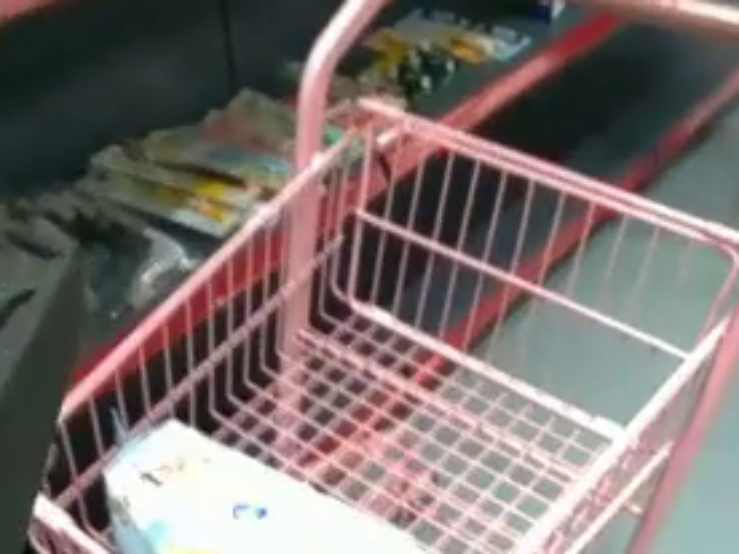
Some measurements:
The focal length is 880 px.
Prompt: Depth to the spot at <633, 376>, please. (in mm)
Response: 1580mm

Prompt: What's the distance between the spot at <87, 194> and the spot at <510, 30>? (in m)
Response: 0.72m

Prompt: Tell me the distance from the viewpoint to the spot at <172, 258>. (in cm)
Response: 102cm

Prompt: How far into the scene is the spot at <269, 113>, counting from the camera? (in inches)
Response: 49in

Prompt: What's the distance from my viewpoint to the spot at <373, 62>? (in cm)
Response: 136cm

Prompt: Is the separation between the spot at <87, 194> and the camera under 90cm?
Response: no

